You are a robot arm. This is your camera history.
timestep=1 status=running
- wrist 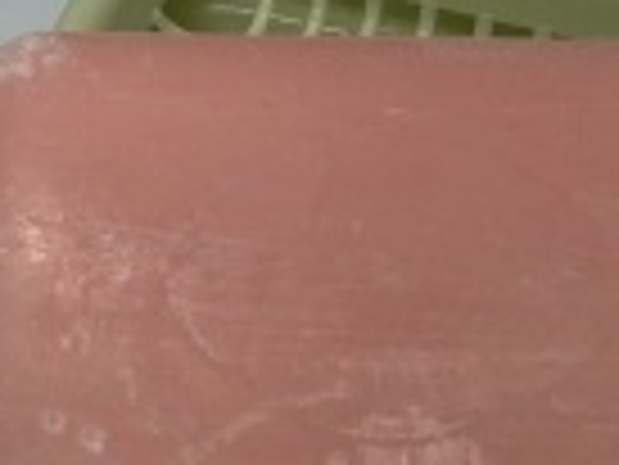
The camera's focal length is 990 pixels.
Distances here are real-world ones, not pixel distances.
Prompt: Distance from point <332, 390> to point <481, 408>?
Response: 1.0 centimetres.

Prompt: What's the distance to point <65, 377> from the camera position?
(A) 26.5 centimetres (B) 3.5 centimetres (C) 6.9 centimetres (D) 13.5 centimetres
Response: C

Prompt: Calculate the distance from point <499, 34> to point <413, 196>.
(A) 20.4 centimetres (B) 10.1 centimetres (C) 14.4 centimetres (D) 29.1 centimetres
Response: B

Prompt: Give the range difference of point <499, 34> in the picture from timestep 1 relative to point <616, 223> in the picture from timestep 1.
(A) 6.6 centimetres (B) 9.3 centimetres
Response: B

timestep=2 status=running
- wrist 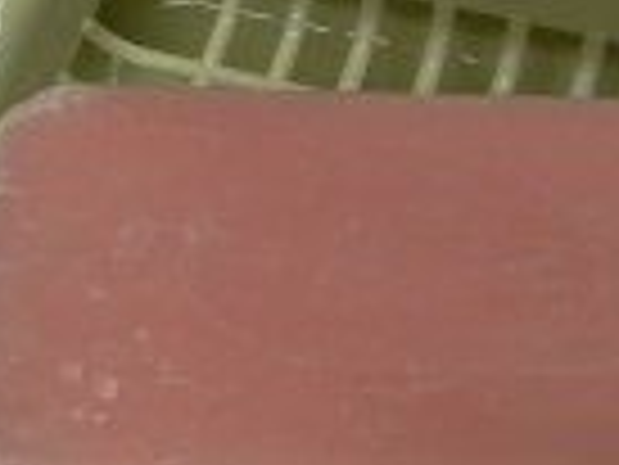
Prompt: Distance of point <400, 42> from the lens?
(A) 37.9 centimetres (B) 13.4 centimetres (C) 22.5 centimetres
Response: B

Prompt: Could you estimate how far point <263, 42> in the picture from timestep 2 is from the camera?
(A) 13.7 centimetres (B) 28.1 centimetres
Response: A

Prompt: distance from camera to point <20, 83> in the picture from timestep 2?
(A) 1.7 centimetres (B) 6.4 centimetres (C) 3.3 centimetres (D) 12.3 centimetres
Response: D

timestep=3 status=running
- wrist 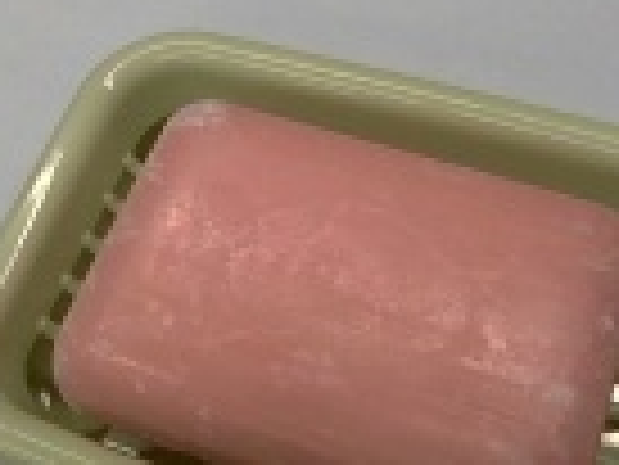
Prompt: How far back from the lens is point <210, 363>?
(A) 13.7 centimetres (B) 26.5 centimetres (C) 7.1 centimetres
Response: A

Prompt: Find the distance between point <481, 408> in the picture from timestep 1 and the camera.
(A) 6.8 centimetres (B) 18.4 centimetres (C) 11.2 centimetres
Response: A

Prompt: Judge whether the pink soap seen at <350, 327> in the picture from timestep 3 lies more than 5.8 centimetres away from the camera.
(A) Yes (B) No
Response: A

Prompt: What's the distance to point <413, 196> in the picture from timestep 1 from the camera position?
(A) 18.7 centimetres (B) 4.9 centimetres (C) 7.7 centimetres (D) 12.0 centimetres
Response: C

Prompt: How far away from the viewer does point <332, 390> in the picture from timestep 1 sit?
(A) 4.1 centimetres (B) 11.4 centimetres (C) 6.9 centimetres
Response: C

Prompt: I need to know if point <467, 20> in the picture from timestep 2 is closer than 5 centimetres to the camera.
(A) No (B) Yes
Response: A

